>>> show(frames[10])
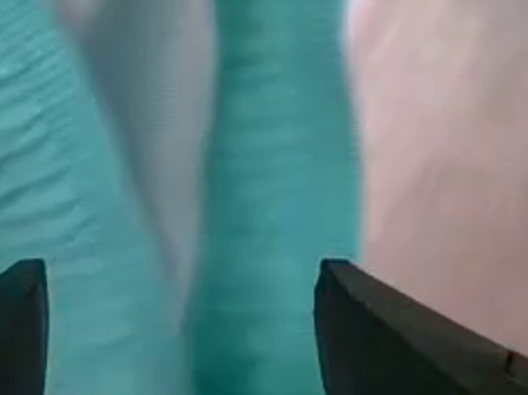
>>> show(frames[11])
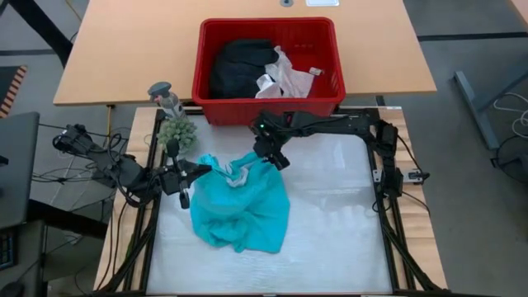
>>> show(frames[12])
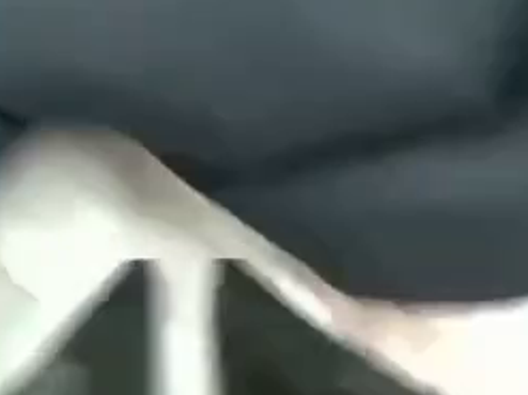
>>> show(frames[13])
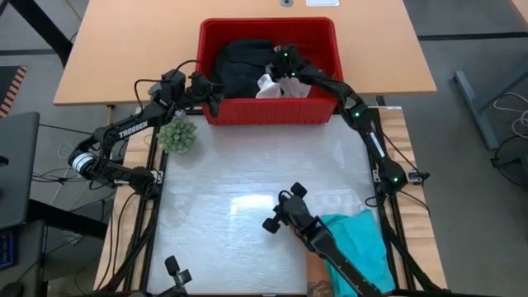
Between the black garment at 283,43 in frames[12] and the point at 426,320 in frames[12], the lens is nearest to the black garment at 283,43 in frames[12].
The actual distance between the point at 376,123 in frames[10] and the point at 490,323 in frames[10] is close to 8.4 cm.
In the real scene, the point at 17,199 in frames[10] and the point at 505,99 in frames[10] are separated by 20.8 cm, point to point.
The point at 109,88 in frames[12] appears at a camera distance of 10.2 cm.
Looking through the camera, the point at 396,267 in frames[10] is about 26.4 cm away.
